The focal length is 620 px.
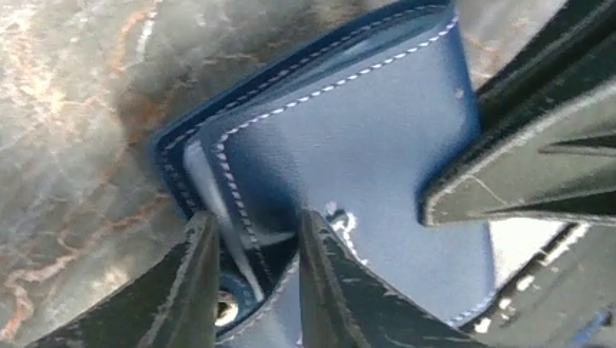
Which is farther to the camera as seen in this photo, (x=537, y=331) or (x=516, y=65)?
(x=537, y=331)

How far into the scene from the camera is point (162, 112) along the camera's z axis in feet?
0.486

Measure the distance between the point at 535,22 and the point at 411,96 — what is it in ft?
0.427

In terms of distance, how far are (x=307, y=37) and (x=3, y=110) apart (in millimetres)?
85

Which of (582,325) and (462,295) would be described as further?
(582,325)

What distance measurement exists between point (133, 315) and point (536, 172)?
0.123 m

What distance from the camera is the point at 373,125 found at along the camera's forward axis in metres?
0.149

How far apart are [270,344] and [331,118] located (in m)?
0.059

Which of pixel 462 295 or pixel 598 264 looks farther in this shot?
pixel 598 264

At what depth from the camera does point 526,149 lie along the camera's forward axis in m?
0.166

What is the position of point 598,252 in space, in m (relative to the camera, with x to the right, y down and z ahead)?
(0.150, 0.041, 0.334)

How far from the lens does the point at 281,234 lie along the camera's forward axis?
0.149 m

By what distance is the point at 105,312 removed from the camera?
87mm

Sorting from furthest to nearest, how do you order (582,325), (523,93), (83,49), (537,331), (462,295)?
(582,325)
(537,331)
(462,295)
(523,93)
(83,49)

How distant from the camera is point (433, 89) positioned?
0.151 meters

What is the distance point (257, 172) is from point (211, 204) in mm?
13

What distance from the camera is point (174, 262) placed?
10.8cm

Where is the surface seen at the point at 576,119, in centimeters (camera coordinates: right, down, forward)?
(6.8, -1.4, 16.1)

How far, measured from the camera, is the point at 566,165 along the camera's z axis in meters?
0.172

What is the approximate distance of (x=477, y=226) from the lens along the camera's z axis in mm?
190

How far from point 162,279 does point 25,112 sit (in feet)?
0.176

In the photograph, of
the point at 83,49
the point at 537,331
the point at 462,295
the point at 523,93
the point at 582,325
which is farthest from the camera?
the point at 582,325

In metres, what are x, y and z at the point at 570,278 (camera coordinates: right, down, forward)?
(0.129, 0.051, 0.317)
